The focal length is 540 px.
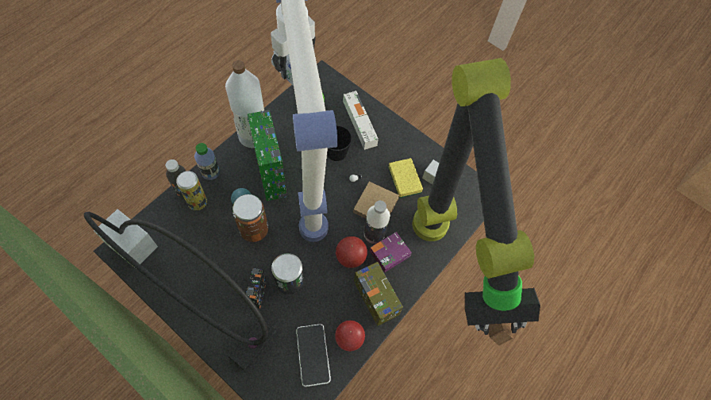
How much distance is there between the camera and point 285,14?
103.5 cm

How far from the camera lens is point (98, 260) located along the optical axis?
2376mm

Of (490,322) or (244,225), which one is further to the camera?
(244,225)

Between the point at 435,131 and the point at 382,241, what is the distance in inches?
57.75

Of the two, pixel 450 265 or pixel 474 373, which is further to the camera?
pixel 450 265

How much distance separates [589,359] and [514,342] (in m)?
0.322

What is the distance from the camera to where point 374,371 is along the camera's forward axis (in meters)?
2.225

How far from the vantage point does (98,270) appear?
2.356 m

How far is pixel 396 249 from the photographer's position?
142.4cm

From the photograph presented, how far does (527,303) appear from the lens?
106.4 centimetres

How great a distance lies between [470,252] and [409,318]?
429 millimetres

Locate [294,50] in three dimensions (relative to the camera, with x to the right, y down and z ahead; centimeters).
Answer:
(-11.0, -26.8, 96.0)

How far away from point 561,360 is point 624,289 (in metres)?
0.472

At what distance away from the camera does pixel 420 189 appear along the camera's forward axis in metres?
1.516

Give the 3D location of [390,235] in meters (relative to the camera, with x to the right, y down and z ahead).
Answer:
(0.095, 0.097, 1.474)

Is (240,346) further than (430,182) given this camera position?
No

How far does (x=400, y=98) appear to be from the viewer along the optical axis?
112.82 inches
